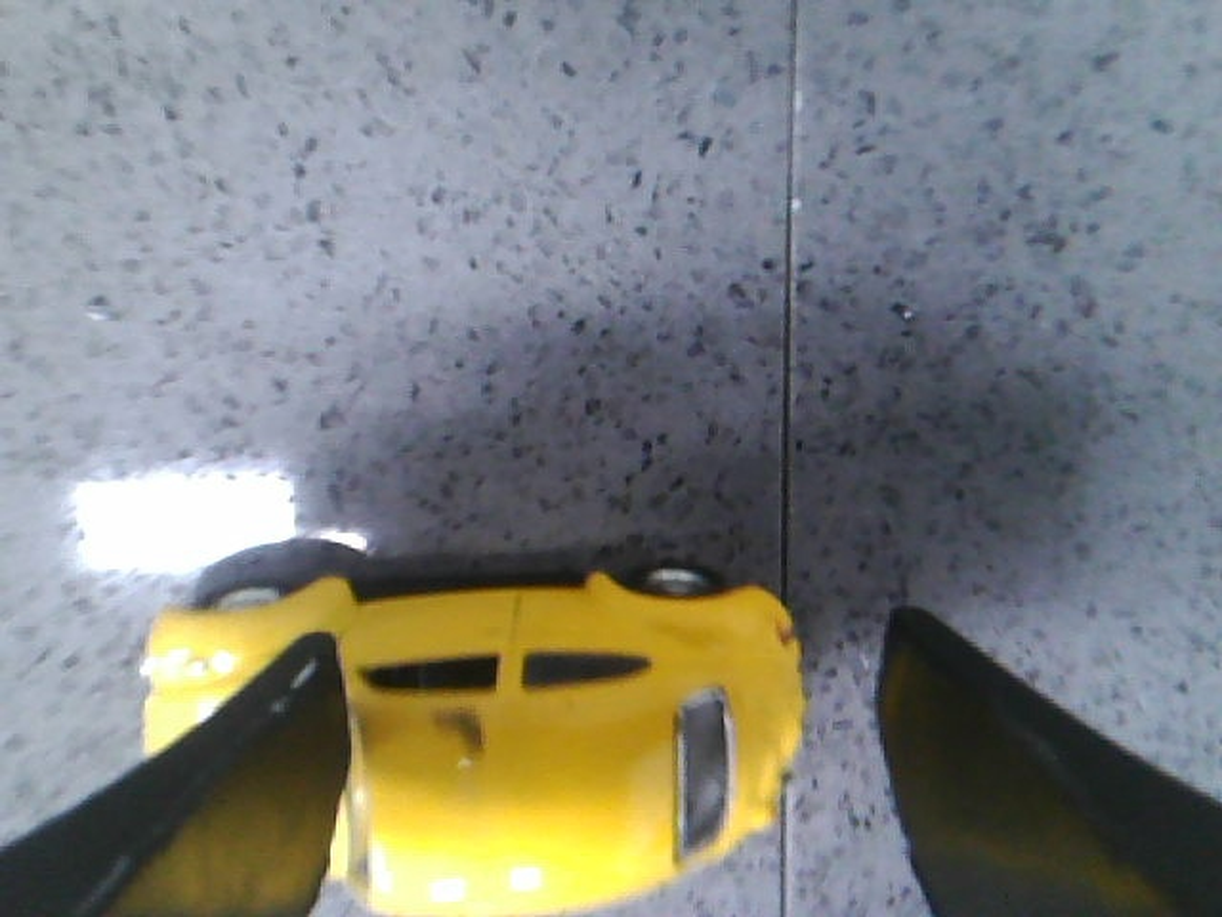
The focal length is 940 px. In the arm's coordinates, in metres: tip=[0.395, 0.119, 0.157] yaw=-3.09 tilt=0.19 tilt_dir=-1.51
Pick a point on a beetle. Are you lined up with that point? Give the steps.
Beetle: pixel (556, 755)
Where the gripper would land: (628, 652)
Gap right in the image ≈ -0.009 m
Gap up in the image ≈ -0.008 m
Image right, in the arm's axes = (cos(yaw), sin(yaw)) = (cos(-3.09), sin(-3.09)) = (-0.999, -0.052)
Image up, in the arm's axes = (-sin(yaw), cos(yaw)) = (0.052, -0.999)
Move = gap right · image right + gap up · image up = -0.009 · (-0.999, -0.052) + (-0.008) · (0.052, -0.999) = (0.009, 0.008) m
New position = tip + move = (0.395, 0.119) + (0.009, 0.008) = (0.404, 0.127) m
Length of the move = √(0.009² + 0.008²) = 0.012 m
Lined up (within 0.02 m)? 0.012 < 0.02, so yes
